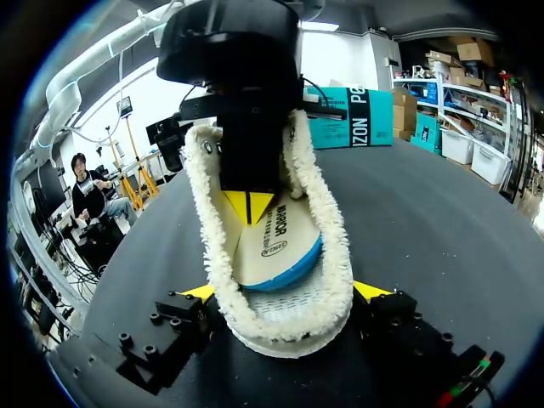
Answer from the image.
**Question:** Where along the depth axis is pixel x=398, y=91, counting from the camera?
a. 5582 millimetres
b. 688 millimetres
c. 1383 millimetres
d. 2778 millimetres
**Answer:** c

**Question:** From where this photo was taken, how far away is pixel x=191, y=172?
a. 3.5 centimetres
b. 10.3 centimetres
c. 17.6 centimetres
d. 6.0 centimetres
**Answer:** b

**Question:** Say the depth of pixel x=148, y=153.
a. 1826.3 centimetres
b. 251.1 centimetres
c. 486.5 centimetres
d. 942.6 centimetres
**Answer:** b

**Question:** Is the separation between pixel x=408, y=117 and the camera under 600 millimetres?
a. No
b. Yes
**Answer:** a

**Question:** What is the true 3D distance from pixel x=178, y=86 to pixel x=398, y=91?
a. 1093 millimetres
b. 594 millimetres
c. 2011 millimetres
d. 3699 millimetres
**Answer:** d

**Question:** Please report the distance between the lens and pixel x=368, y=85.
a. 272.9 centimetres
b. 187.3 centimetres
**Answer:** a

